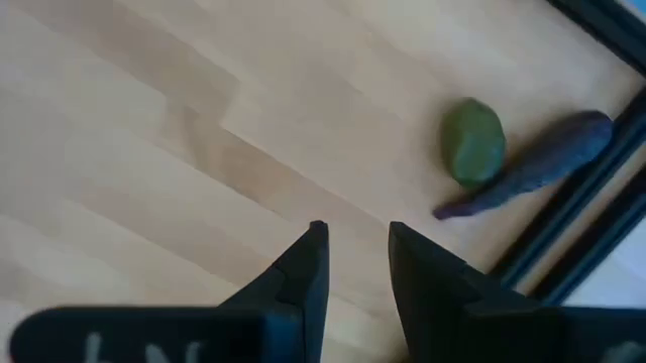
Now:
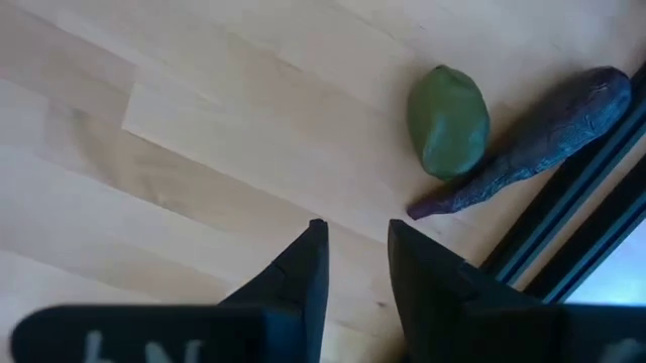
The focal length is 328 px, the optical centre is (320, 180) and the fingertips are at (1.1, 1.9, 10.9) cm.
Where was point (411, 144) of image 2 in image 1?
[441, 157]
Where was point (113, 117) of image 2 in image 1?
[215, 117]
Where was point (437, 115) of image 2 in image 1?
[465, 135]
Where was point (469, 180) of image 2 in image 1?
[486, 190]
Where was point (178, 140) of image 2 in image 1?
[260, 139]
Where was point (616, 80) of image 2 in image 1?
[601, 120]
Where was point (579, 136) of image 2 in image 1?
[574, 160]
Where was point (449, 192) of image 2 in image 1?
[469, 198]
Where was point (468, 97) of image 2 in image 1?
[490, 123]
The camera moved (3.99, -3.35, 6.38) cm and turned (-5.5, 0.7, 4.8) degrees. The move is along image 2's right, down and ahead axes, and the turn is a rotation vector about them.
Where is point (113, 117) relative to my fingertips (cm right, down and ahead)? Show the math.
Match in image 1: (215, 117)
Lens distortion: small
Corrected for the turn = (215, 117) rotated by (5.5, -0.7, -4.8) degrees = (202, 93)
Shift in x = 202 - 113 = 89 px
Pixels from centre = 202 - 320 = -118 px
Depth = (focal length · move right - pixels from centre · move ahead) / shift = (328 · 3.99 - (-118) · 6.38) / 89 = (1308.72 - (-752.84)) / 89 = 2061.56 / 89 = 23.2 cm
Right of the camera = (x - centre x) · depth / focal length = (113 - 320) · 23.2 / 328 = -14.6 cm
Down from the camera = (y - centre y) · depth / focal length = (117 - 180) · 23.2 / 328 = -4.5 cm
Offset = (right, down, depth) - fingertips = (-14.6, -4.5, 23.2) - (1.1, 1.9, 10.9) = (-15.7, -6.4, 12.3) cm
Between the fingers? no
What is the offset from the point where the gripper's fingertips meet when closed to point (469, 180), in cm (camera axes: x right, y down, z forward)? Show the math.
Match in image 1: (486, 190)
Lens distortion: small
Corrected for the turn = (486, 190) rotated by (5.5, -0.7, -4.8) degrees = (481, 145)
Shift in y = 145 - 180 = -35 px
Pixels from centre = 145 - 180 = -35 px
Depth = (focal length · move down - pixels from centre · move ahead) / shift = (328 · (-3.35) - (-35) · 6.38) / (-35) = (-1098.8 - (-223.3)) / (-35) = -875.5 / (-35) = 25.0 cm
Right of the camera = (x - centre x) · depth / focal length = (469 - 320) · 25.0 / 328 = 11.4 cm
Down from the camera = (y - centre y) · depth / focal length = (180 - 180) · 25.0 / 328 = 0.0 cm
Offset = (right, down, depth) - fingertips = (11.4, 0.0, 25.0) - (1.1, 1.9, 10.9) = (10.3, -1.9, 14.1) cm
Between the fingers? no
